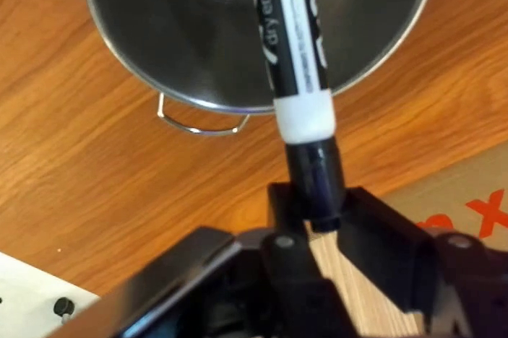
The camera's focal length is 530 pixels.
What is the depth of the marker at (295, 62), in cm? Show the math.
True size ≈ 1.6 cm
Opposite edges: (269, 67), (324, 57)
Size in pixels = √((324 − 269)² + (67 − 57)²) = 56 px
Depth = focal length × true size ÷ size in pixels = 530 × 1.6 ÷ 56 = 15.1 cm
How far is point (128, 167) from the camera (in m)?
0.311
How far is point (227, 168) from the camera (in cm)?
31.2
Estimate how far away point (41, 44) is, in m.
0.248
